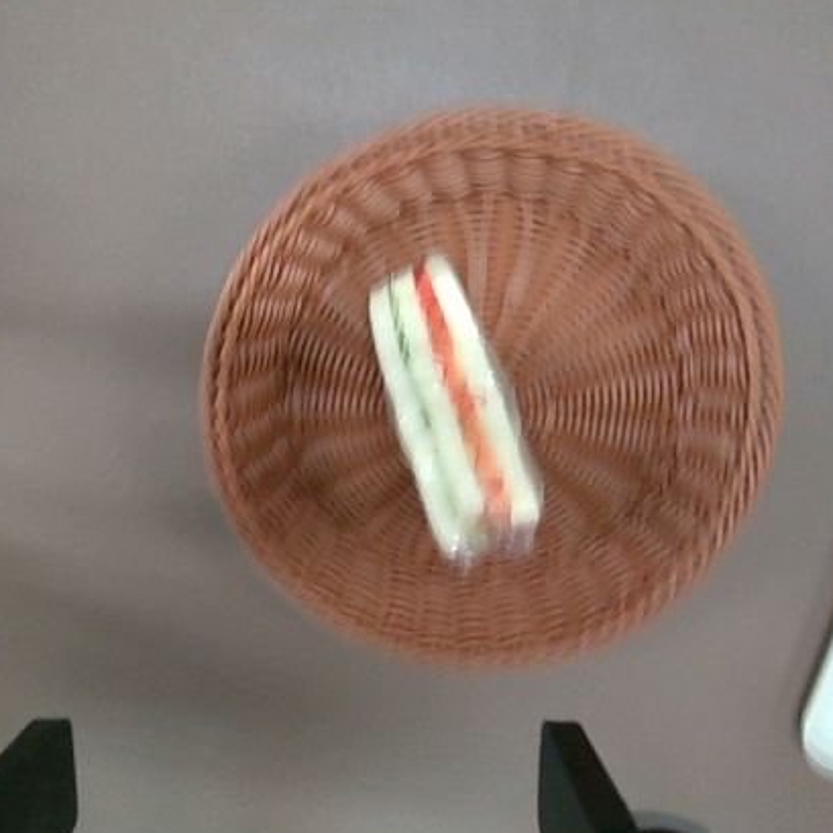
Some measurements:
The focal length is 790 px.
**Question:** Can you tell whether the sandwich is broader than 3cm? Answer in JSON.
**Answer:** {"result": true}

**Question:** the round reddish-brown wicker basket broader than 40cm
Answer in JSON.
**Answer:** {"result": false}

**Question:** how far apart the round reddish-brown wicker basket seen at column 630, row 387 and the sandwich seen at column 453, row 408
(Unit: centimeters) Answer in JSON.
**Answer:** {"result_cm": 12.7}

